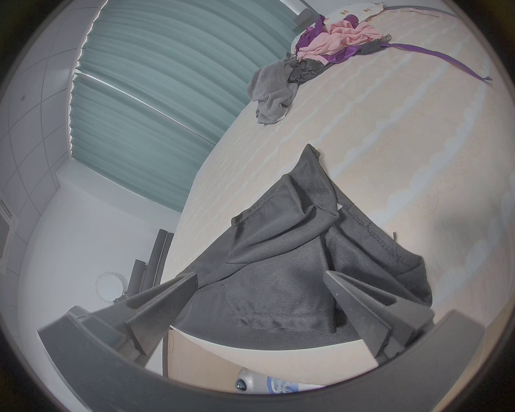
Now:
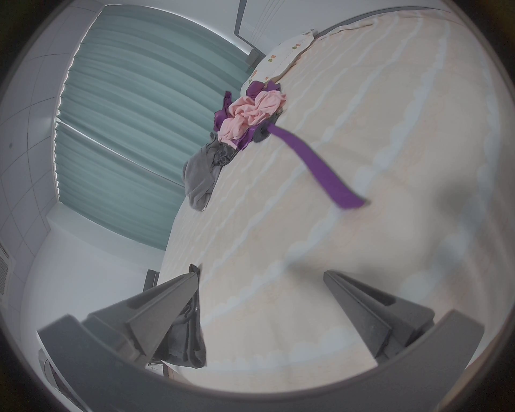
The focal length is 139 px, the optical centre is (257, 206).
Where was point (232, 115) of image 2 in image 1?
[329, 32]
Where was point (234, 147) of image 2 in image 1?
[324, 63]
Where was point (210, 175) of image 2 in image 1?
[286, 88]
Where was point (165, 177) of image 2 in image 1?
[192, 130]
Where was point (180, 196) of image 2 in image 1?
[204, 151]
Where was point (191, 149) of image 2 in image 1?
[225, 102]
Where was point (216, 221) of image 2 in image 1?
[336, 103]
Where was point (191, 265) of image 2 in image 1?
[305, 146]
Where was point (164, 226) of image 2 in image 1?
[182, 185]
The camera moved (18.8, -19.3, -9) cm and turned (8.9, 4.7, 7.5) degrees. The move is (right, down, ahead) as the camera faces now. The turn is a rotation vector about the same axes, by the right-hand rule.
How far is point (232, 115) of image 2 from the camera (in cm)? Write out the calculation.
In image 1: (329, 32)
Lens distortion: too large to triangulate
Depth by eye ≈ 35.7 cm
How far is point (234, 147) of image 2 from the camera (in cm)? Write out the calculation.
In image 1: (324, 63)
Lens distortion: too large to triangulate
Depth by eye ≈ 42.3 cm
